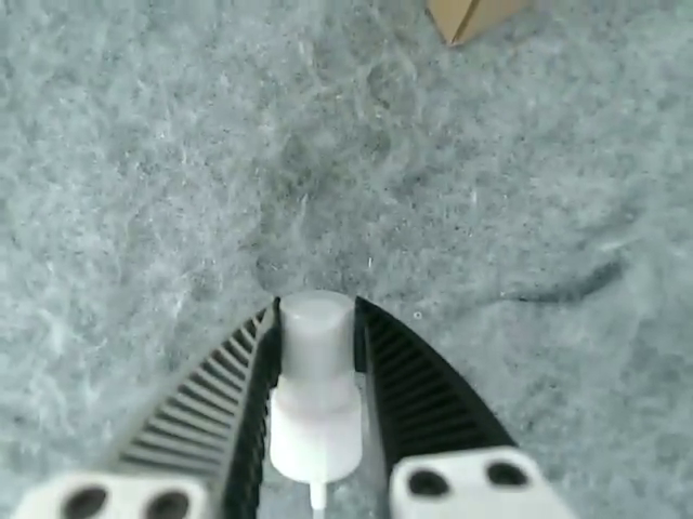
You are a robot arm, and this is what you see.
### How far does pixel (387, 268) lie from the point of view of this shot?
16.7 centimetres.

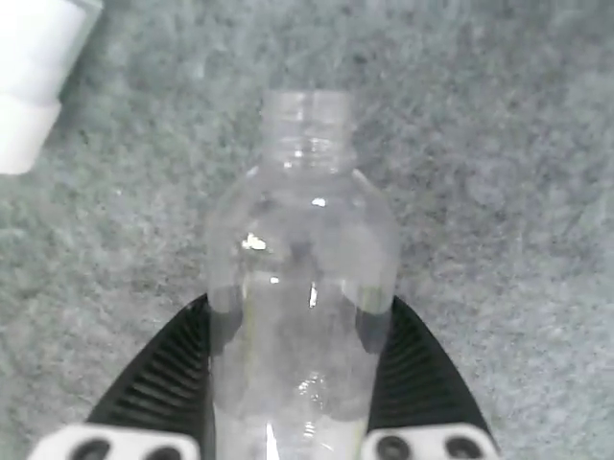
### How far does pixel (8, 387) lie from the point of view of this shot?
13.8 centimetres.

